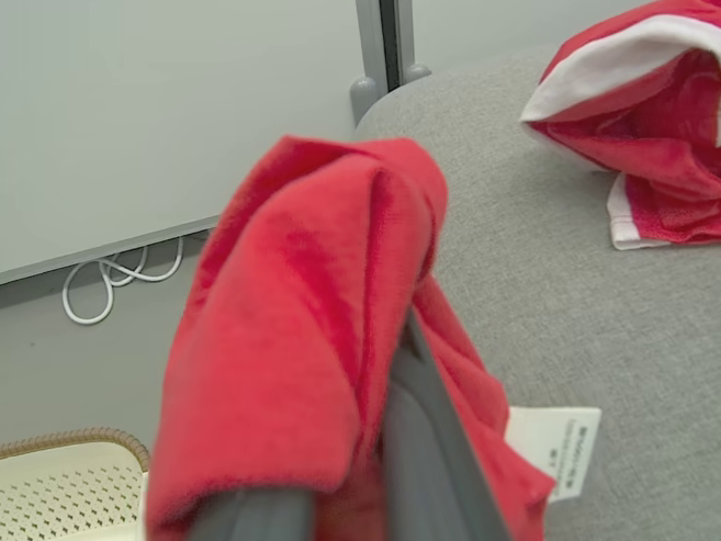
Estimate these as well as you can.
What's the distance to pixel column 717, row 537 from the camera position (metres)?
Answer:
0.179 m
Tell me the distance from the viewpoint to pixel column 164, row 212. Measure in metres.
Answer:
0.796 m
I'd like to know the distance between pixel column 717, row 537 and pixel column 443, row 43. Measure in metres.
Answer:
0.690 m
